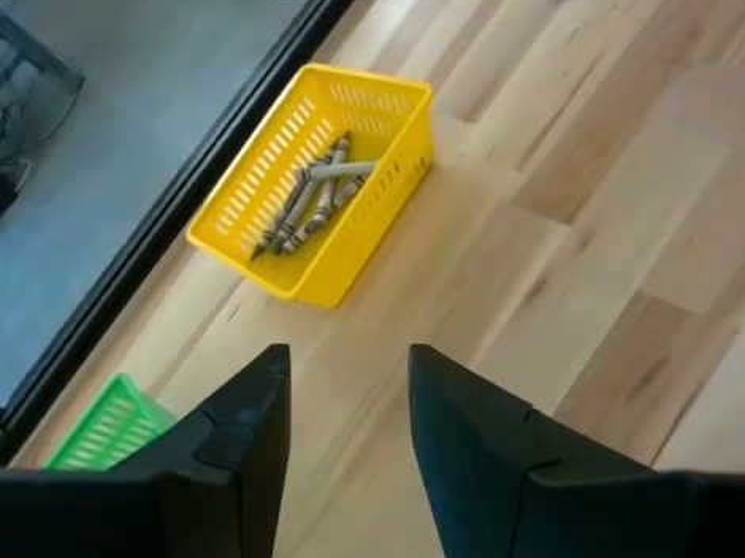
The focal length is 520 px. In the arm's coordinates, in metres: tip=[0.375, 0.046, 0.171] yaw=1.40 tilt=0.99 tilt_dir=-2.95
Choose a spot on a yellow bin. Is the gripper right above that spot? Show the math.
Yellow bin: pixel (333, 102)
Where the gripper would land: (508, 493)
Gap right in the image ≈ -0.062 m
Gap up in the image ≈ 0.264 m
Image right, in the arm's axes = (cos(yaw), sin(yaw)) = (cos(1.40), sin(1.40)) = (0.170, 0.985)
Image up, in the arm's axes = (-sin(yaw), cos(yaw)) = (-0.985, 0.170)
Move = gap right · image right + gap up · image up = -0.062 · (0.170, 0.985) + 0.264 · (-0.985, 0.170) = (-0.271, -0.016) m
Goal = tip + move = (0.375, 0.046) + (-0.271, -0.016) = (0.104, 0.030) m
Distance to move = √((-0.271)² + (-0.016)²) = 0.271 m
Lined up (within 0.02 m)? 0.271 ≥ 0.02, so no
